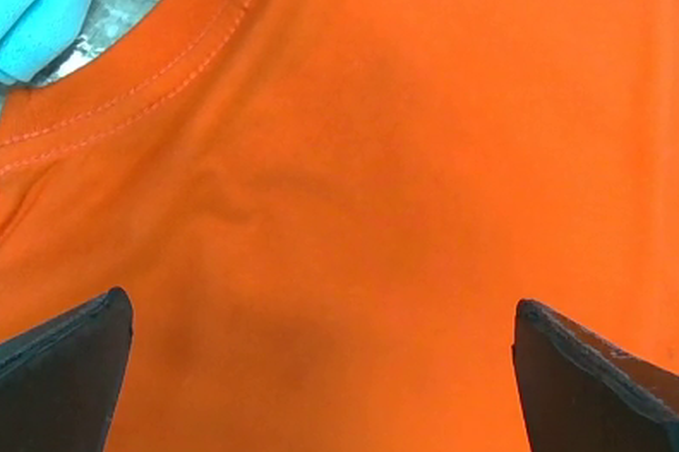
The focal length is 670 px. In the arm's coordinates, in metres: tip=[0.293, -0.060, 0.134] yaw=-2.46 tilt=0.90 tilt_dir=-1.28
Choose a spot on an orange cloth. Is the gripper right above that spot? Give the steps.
Orange cloth: pixel (468, 67)
Where the gripper would land: (195, 257)
Gap right in the image ≈ 0.121 m
Gap up in the image ≈ 0.081 m
Image right, in the arm's axes = (cos(yaw), sin(yaw)) = (cos(-2.46), sin(-2.46)) = (-0.777, -0.630)
Image up, in the arm's axes = (-sin(yaw), cos(yaw)) = (0.630, -0.777)
Move = gap right × image right + gap up × image up = 0.121 × (-0.777, -0.630) + 0.081 × (0.630, -0.777) = (-0.043, -0.139) m
New position = tip + move = (0.293, -0.060) + (-0.043, -0.139) = (0.250, -0.199) m
Length of the move = √((-0.043)² + (-0.139)²) = 0.145 m
Lined up (within 0.02 m)? 0.145 ≥ 0.02, so no
